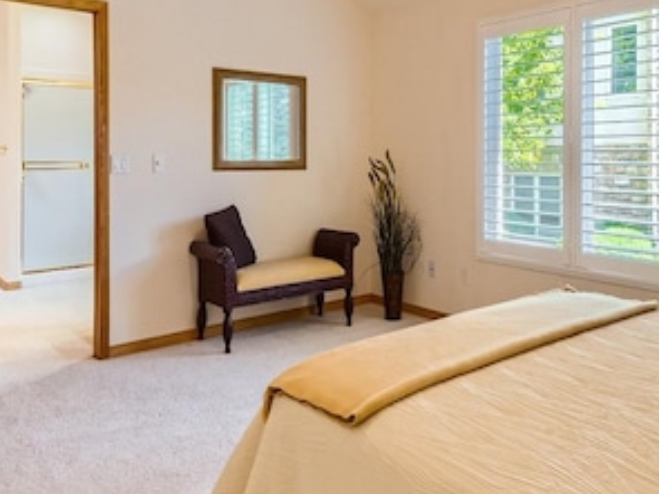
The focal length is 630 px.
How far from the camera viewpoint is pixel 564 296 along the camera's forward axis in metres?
2.56

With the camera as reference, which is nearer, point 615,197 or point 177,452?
point 177,452

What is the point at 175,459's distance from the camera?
2.89 m

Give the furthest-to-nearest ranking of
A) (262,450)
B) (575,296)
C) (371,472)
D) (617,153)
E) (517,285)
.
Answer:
(517,285)
(617,153)
(575,296)
(262,450)
(371,472)

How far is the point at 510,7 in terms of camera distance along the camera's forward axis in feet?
13.6

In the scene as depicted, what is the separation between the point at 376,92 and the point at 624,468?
4.45 meters

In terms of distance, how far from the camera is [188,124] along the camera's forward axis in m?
4.36

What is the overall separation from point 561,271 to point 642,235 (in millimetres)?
598

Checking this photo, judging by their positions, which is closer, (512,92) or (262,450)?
(262,450)

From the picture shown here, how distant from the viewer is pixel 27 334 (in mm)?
4760

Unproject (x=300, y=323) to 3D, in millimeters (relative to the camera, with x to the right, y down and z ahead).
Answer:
(-212, 544, 5000)

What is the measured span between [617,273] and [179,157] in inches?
115

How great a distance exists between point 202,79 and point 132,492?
2.75 metres

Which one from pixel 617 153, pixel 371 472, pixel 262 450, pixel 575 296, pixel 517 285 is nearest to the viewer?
pixel 371 472

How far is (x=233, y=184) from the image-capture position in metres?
4.66

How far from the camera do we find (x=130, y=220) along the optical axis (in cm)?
419

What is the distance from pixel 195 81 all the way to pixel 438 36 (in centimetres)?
188

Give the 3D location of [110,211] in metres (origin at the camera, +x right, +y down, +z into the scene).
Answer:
(-1.39, -0.26, 4.10)

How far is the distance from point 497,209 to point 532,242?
0.37m

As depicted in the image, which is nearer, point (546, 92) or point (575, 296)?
point (575, 296)

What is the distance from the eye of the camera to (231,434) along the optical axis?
3118 mm

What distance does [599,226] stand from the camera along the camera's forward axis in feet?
12.6

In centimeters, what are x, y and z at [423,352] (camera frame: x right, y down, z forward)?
(27, 28, 183)
